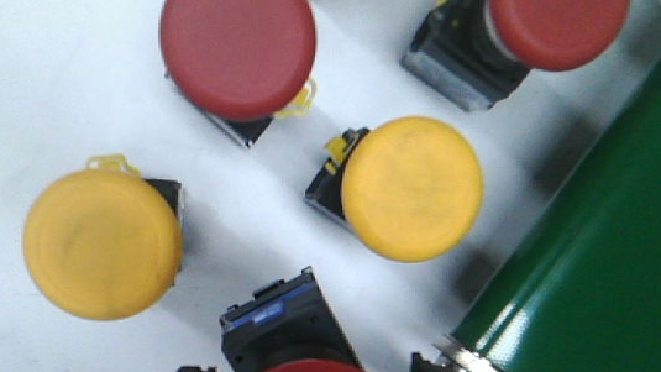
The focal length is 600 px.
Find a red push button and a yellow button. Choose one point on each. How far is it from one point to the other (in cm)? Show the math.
Red push button: at (554, 35), depth ≈ 15.8 cm
Yellow button: at (412, 183), depth ≈ 16.0 cm
Offset across the image ≈ 5.3 cm
Depth offset = 16.0 − 15.8 = 0.2 cm
Distance = √(offset across the image² + depth offset²) = √(5.3² + 0.2²) = 5.3 cm
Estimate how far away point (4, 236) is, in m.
0.219
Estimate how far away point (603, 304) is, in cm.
17.6
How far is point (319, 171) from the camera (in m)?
0.231
